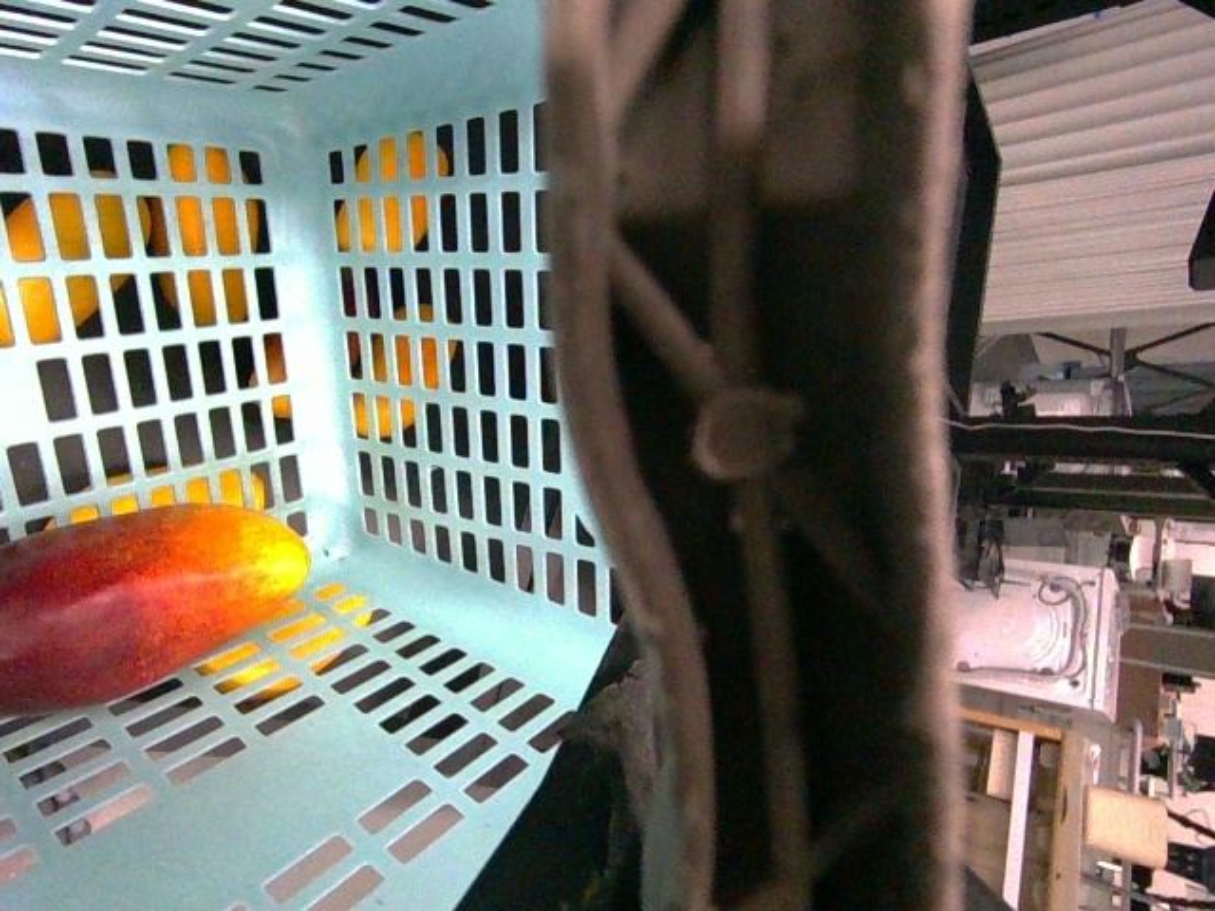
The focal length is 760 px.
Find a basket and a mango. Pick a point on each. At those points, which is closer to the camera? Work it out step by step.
Basket: pixel (285, 190), depth: about 30.5 cm
Mango: pixel (116, 602), depth: about 23.7 cm
Compare the depths: 23.7 < 30.5
Answer: mango
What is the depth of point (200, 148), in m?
0.277
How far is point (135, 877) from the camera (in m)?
0.206
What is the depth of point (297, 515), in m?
0.342
